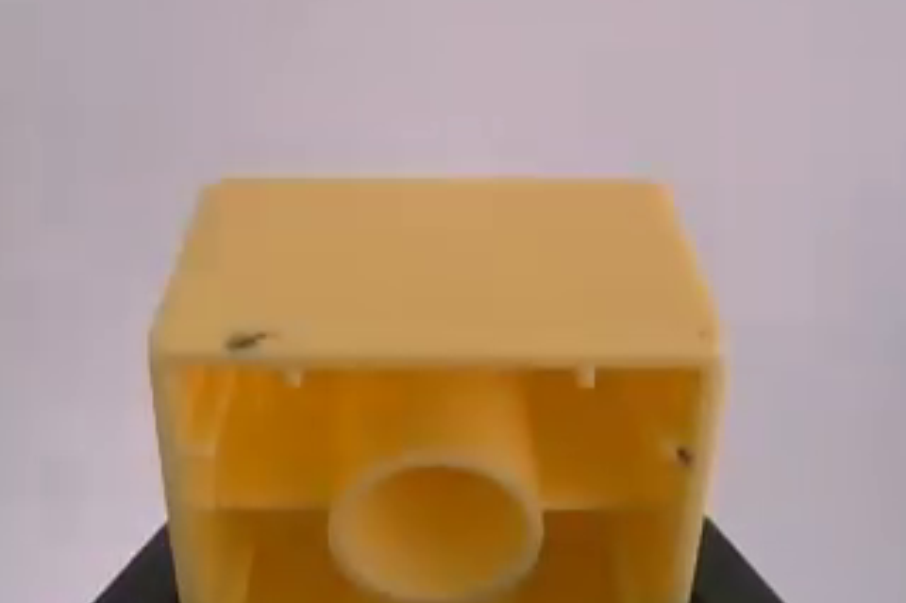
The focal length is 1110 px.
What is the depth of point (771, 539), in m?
0.38
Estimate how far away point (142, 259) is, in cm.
29.6
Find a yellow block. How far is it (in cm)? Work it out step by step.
Pixel: (445, 264)
Endpoints: (165, 498), (706, 498)
Apparent size = 706 - 165 = 541 px
True size ≈ 3.1 cm
Distance = focal length × true size / apparent size = 1110 × 3.1 / 541 = 6.4 cm
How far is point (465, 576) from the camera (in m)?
0.07
